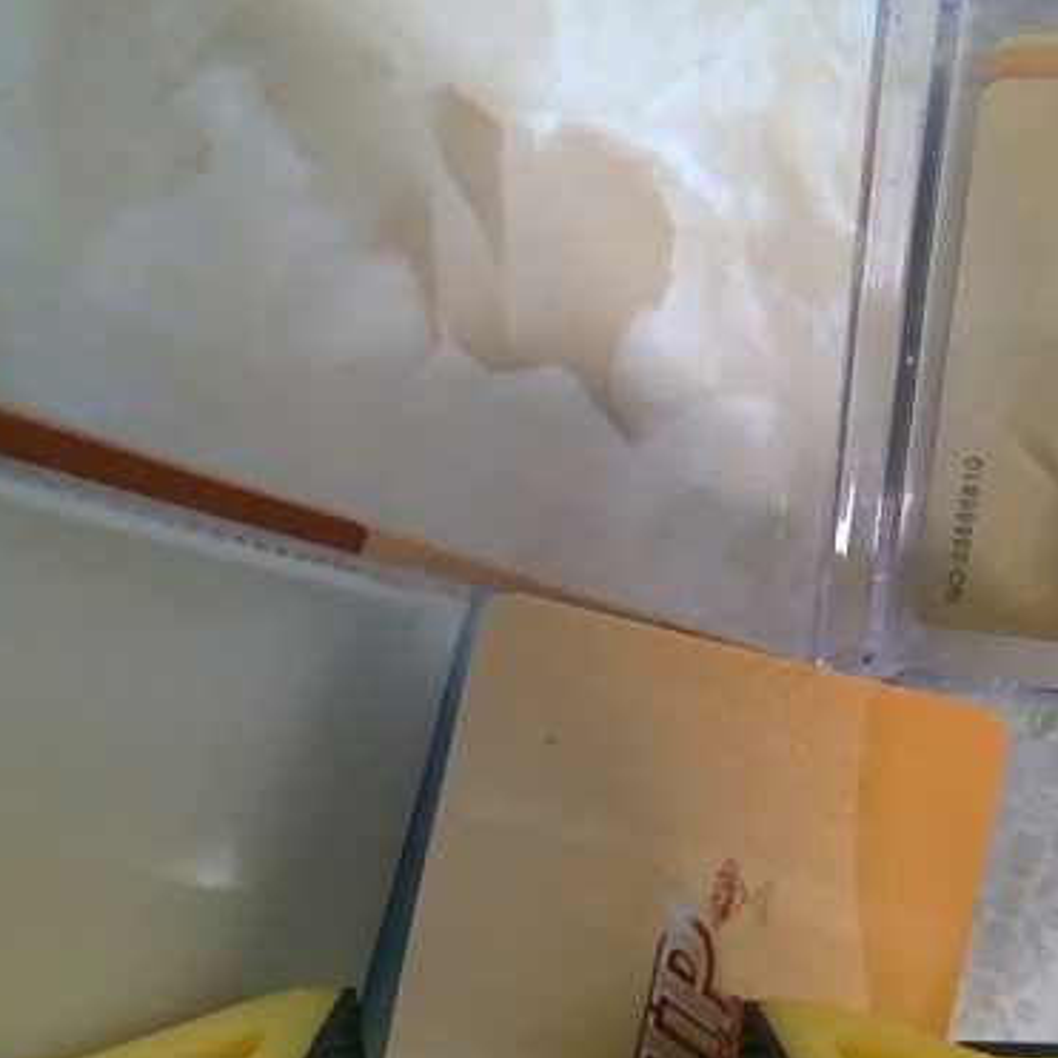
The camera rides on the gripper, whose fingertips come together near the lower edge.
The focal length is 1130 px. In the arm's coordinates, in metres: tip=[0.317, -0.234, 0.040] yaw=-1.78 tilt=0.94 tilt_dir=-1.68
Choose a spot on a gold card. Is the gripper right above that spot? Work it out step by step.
Gold card: pixel (705, 805)
Going straight down, the gripper lands at: (552, 1049)
Offset right in the picture ≈ 0.013 m
Offset up in the picture ≈ 0.019 m
Picture right, in the arm's axes = (cos(yaw), sin(yaw)) = (cos(-1.78), sin(-1.78)) = (-0.208, -0.978)
Picture up, in the arm's axes = (-sin(yaw), cos(yaw)) = (0.978, -0.208)
Move = offset right · picture right + offset up · picture up = 0.013 · (-0.208, -0.978) + 0.019 · (0.978, -0.208) = (0.016, -0.017) m
Goal = tip + move = (0.317, -0.234) + (0.016, -0.017) = (0.333, -0.251) m
Length of the move = √(0.016² + (-0.017)²) = 0.023 m
Lined up (within 0.02 m)? 0.023 ≥ 0.02, so no
